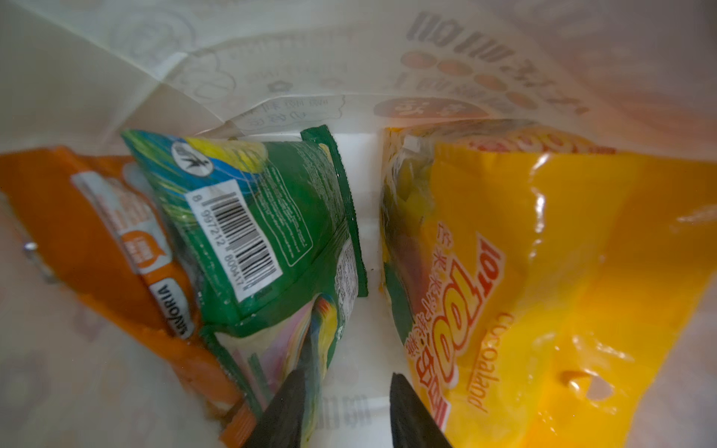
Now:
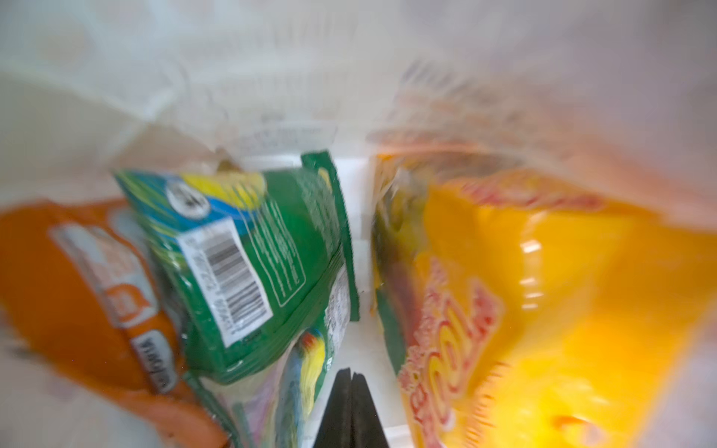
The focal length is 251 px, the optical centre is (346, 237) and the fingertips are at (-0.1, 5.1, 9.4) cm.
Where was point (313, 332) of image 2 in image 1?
[326, 298]
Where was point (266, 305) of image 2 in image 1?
[275, 263]
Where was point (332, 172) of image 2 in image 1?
[333, 146]
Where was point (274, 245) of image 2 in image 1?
[278, 209]
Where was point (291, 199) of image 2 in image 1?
[293, 167]
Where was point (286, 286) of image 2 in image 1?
[294, 247]
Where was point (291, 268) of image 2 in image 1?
[298, 231]
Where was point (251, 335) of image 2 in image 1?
[262, 291]
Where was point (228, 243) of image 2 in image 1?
[234, 203]
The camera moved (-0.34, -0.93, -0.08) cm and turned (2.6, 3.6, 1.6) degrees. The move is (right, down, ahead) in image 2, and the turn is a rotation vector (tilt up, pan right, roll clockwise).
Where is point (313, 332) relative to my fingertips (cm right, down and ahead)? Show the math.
In image 1: (326, 298)
Lens distortion: small, but non-square pixels can throw off triangulation
Estimated depth ≈ 11.5 cm
Right of the camera ≈ -1.5 cm
Down from the camera ≈ 4.0 cm
Offset = (right, down, depth) - fingertips = (-1.5, 4.0, 11.5) - (-0.1, 5.1, 9.4) = (-1.4, -1.1, 2.1) cm
Between the fingers? no
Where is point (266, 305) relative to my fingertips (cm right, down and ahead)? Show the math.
In image 1: (275, 263)
Lens distortion: small, but non-square pixels can throw off triangulation
Estimated depth ≈ 8.8 cm
Right of the camera ≈ -2.8 cm
Down from the camera ≈ 2.2 cm
Offset = (right, down, depth) - fingertips = (-2.8, 2.2, 8.8) - (-0.1, 5.1, 9.4) = (-2.7, -2.9, -0.6) cm
Between the fingers? no
